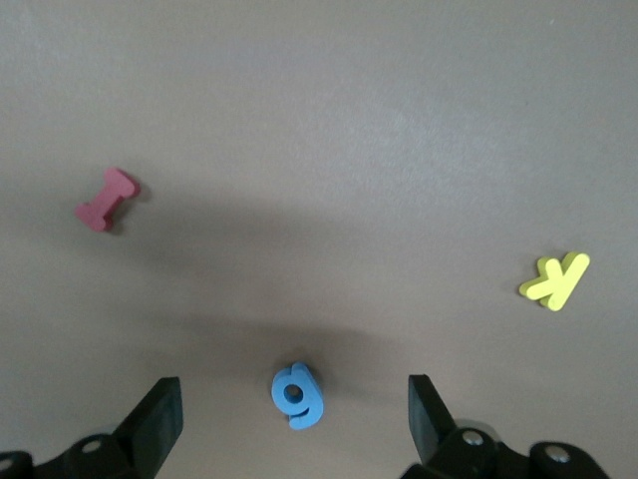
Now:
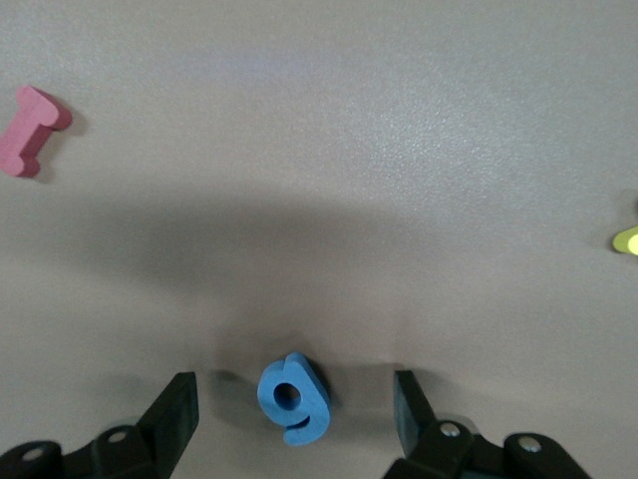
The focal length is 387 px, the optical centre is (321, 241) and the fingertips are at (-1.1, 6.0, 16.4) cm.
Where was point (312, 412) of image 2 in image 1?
[311, 405]
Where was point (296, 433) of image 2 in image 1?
[299, 420]
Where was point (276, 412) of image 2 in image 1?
[284, 405]
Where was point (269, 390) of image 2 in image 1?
[280, 389]
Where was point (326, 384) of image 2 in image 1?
[322, 383]
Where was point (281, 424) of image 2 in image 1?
[288, 413]
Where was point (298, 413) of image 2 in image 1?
[301, 406]
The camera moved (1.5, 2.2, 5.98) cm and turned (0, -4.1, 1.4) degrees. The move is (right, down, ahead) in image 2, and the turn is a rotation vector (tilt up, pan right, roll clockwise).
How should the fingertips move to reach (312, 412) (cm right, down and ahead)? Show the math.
Same point in image 1: (311, 405)
Lens distortion: small
Without the rotation = (311, 405) rotated by (0, 4.1, -1.4) degrees = (343, 405)
Shift in x = 343 - 312 = 31 px
Pixels from centre = 343 - 321 = 22 px
Depth = (focal length * move right - pixels from centre * move ahead) / shift = (387 * 1.5 - 22 * 5.98) / 31 = (580.5 - 131.56) / 31 = 448.94 / 31 = 14.5 cm
Right of the camera = (x - centre x) * depth / focal length = (312 - 321) * 14.5 / 387 = -0.3 cm
Down from the camera = (y - centre y) * depth / focal length = (412 - 241) * 14.5 / 387 = 6.4 cm
Offset = (right, down, depth) - fingertips = (-0.3, 6.4, 14.5) - (-1.1, 6.0, 16.4) = (0.8, 0.4, -1.9) cm
Between the fingers? yes
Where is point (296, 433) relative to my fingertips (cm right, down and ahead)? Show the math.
Same point in image 1: (299, 420)
Lens distortion: small
Without the rotation = (299, 420) rotated by (0, 4.1, -1.4) degrees = (331, 420)
Shift in x = 331 - 296 = 35 px
Pixels from centre = 331 - 321 = 10 px
Depth = (focal length * move right - pixels from centre * move ahead) / shift = (387 * 1.5 - 10 * 5.98) / 35 = (580.5 - 59.8) / 35 = 520.7 / 35 = 14.9 cm
Right of the camera = (x - centre x) * depth / focal length = (296 - 321) * 14.9 / 387 = -1.0 cm
Down from the camera = (y - centre y) * depth / focal length = (433 - 241) * 14.9 / 387 = 7.4 cm
Offset = (right, down, depth) - fingertips = (-1.0, 7.4, 14.9) - (-1.1, 6.0, 16.4) = (0.1, 1.4, -1.5) cm
Between the fingers? maybe
